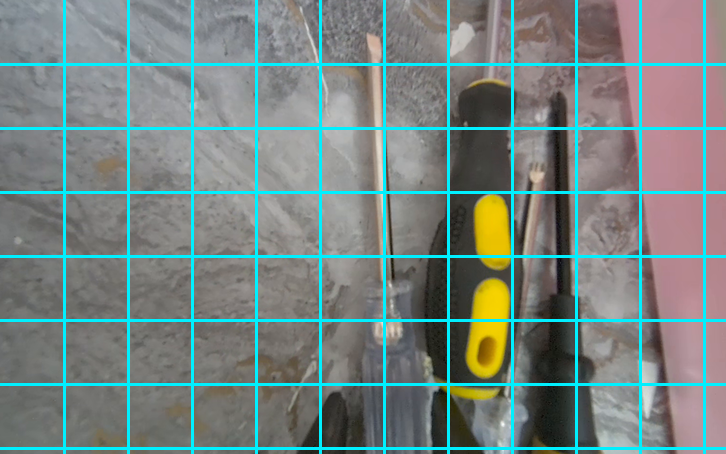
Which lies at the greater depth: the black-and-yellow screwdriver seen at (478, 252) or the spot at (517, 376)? The spot at (517, 376)
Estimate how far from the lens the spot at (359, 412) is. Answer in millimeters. Approx. 101 mm
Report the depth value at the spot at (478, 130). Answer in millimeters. Approx. 93 mm
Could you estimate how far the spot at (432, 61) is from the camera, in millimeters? Approx. 109 mm
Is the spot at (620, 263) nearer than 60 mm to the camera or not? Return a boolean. False
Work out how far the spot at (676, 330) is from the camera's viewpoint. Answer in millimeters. Approx. 100 mm
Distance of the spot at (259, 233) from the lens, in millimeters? Approx. 101 mm
